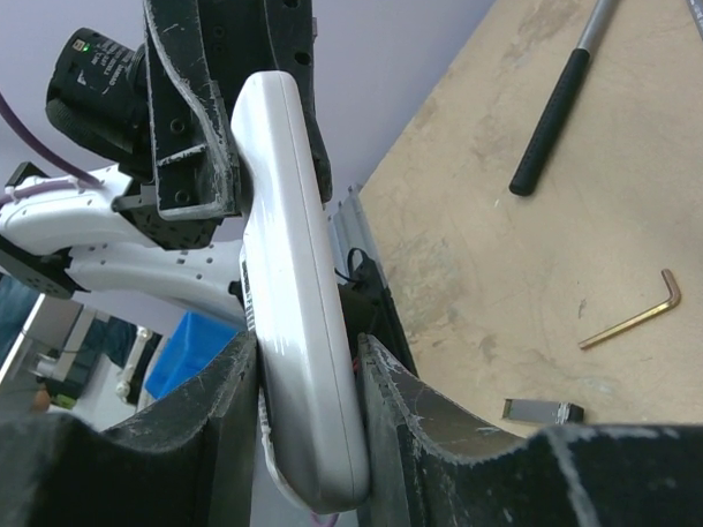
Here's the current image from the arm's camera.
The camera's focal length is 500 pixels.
How much reach is still needed along the approach axis to get level with the Allen key?
0.078 m
Relative to where the hand is now, is the Allen key left or right?
right
